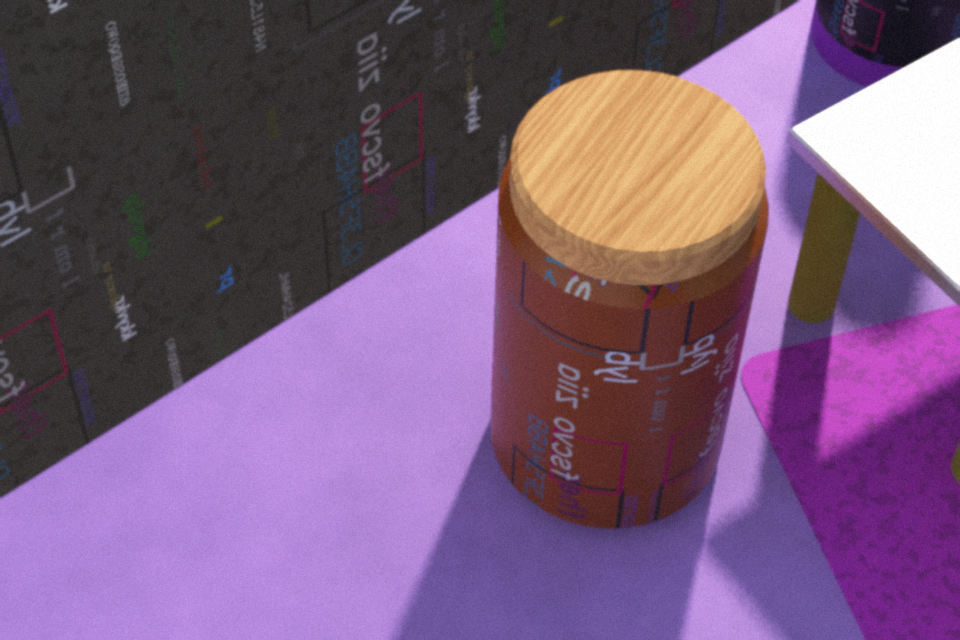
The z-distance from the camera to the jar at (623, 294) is 56.5 centimetres.
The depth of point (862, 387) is 70.8 centimetres.
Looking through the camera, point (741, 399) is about 70.5 centimetres away.
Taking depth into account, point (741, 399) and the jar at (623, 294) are 15.4 centimetres apart.
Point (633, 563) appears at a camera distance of 66.3 centimetres.
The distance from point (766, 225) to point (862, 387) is 14.4 centimetres.
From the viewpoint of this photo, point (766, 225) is 58.5 centimetres away.
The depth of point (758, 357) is 71.6 centimetres.
